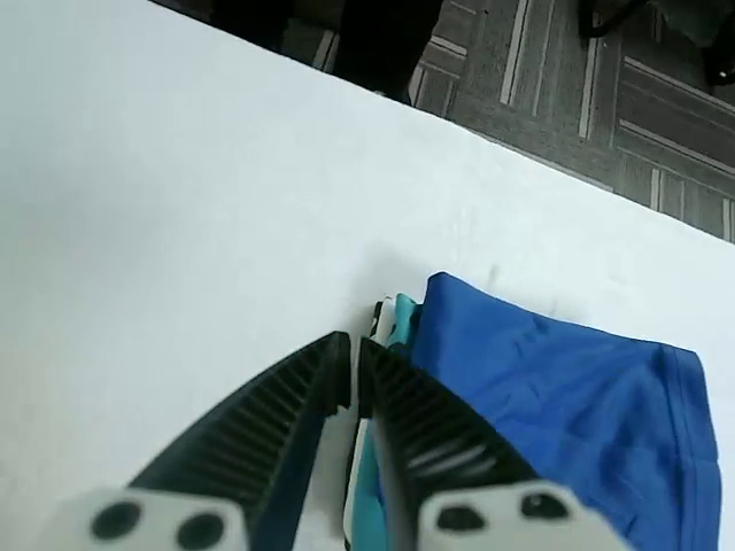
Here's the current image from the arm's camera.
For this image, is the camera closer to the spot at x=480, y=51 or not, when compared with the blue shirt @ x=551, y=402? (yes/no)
no
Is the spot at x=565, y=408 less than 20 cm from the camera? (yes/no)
no
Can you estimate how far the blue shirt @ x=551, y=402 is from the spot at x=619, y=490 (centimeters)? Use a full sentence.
A straight line from the spot at x=619, y=490 to the blue shirt @ x=551, y=402 would be 5.2 cm long.
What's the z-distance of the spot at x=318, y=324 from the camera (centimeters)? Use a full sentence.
The range from the camera to the spot at x=318, y=324 is 31.8 cm.
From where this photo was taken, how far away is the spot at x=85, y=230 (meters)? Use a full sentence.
The spot at x=85, y=230 sits 0.300 m from the camera.
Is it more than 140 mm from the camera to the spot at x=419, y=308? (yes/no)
yes
